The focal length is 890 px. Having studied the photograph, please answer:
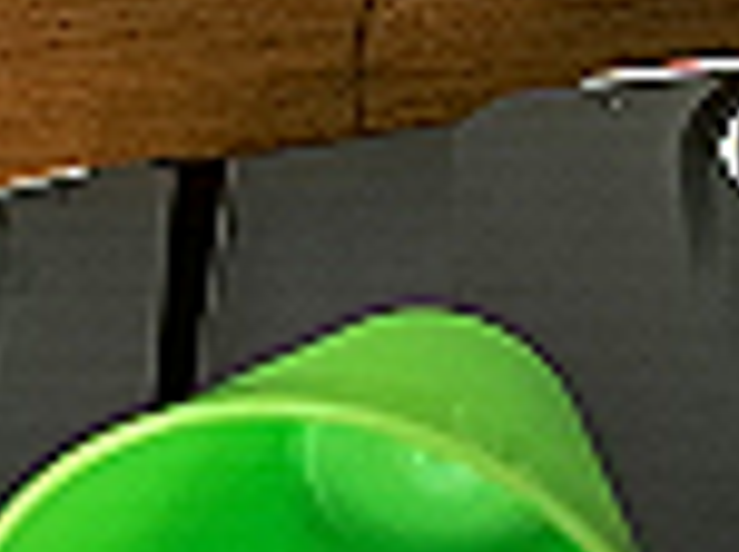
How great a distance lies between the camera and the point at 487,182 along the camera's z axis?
0.460m

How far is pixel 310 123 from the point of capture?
852 mm

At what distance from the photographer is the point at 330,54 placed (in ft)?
2.805

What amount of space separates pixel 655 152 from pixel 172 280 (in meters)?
0.317

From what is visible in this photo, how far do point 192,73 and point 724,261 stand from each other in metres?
0.658

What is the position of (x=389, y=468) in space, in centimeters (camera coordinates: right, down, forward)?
(0.5, 4.4, 20.6)

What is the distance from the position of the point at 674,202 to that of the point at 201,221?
0.325 m

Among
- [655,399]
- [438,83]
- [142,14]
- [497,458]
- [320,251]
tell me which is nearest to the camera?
[497,458]

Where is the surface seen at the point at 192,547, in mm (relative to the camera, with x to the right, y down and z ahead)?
(-33, 52, 179)

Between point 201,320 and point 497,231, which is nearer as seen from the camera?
point 497,231

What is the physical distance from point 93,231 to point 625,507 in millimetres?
384

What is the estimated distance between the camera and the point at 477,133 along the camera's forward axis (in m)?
0.470

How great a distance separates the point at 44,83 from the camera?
1.012 meters

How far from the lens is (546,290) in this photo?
43.5 centimetres

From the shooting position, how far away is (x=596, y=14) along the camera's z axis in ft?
2.429

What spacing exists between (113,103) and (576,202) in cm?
66.2

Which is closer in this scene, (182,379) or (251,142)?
(182,379)

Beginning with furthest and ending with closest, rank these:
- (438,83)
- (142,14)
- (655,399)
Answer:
(142,14) → (438,83) → (655,399)

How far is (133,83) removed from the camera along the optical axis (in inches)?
37.69

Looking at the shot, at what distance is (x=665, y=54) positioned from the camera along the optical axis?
0.708 meters

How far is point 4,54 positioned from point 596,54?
2.208ft

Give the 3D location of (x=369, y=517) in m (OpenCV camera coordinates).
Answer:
(0.001, 0.054, 0.206)

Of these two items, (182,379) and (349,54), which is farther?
(349,54)
